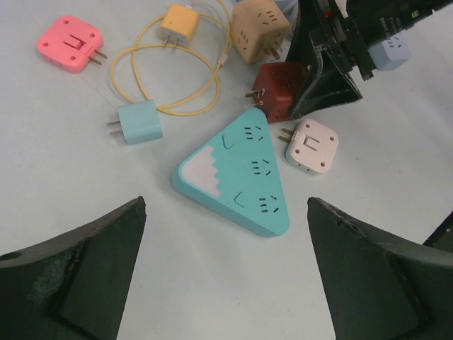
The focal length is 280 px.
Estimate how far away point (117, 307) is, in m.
0.113
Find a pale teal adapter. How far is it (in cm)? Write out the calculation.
Position in the image: (231, 176)
Edge pixels: (180, 191), (277, 169)
Size in the image = √((277 − 180)² + (191 − 169)²) = 99 px
Physical size ≈ 11.1 cm
Distance from the camera = focal length × physical size ÷ size in the image = 280 × 11.1 ÷ 99 = 31.4 cm
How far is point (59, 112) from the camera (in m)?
0.320
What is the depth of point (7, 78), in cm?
32.1
